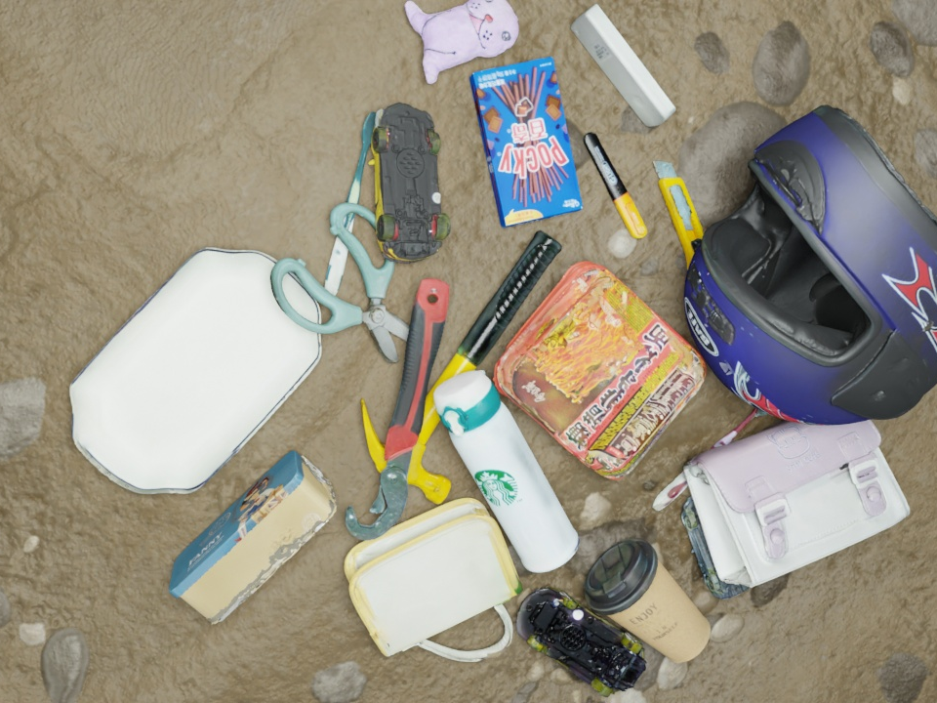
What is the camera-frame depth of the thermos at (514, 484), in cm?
90.3
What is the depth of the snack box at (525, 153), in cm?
91.2
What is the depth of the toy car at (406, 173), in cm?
88.6
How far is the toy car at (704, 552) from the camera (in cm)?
99.5
